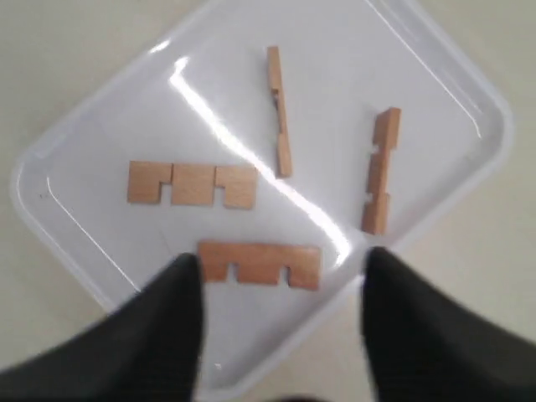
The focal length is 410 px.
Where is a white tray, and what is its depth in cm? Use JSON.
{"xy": [193, 100], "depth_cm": 25.3}
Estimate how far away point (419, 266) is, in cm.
25.9
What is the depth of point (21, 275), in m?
0.24
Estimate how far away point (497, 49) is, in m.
0.27
